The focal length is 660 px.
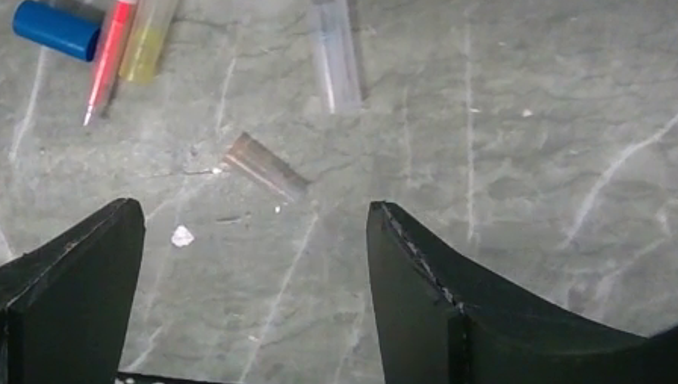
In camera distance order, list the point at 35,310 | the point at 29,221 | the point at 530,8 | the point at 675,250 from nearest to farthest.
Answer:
the point at 35,310
the point at 530,8
the point at 675,250
the point at 29,221

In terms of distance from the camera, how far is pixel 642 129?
238mm

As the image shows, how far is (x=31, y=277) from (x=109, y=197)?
0.185 meters

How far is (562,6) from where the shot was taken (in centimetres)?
22.4

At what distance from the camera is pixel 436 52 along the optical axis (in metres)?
0.234

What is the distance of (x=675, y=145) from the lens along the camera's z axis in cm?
23.9

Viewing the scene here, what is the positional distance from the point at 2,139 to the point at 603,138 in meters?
0.238

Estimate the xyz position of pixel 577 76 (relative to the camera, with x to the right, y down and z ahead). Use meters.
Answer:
(0.082, -0.041, 0.233)

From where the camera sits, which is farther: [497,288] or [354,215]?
[354,215]

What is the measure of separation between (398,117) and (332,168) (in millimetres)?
33

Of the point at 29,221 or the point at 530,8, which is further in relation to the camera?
the point at 29,221

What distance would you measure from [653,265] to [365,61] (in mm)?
131

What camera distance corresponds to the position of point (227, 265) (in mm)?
277

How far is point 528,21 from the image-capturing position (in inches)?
8.93

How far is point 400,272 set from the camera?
10.8 centimetres

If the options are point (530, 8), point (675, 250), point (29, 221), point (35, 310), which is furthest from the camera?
point (29, 221)

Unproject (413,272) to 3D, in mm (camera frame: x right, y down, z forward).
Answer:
(11, 12, 100)

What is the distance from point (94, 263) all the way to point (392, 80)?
151mm

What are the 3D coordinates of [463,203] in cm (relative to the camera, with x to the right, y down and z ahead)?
(4.6, 0.4, 25.5)

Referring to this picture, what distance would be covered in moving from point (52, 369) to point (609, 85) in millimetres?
204

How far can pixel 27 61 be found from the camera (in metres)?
0.252

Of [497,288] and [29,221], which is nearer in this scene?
[497,288]

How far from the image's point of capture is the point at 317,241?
0.880 ft
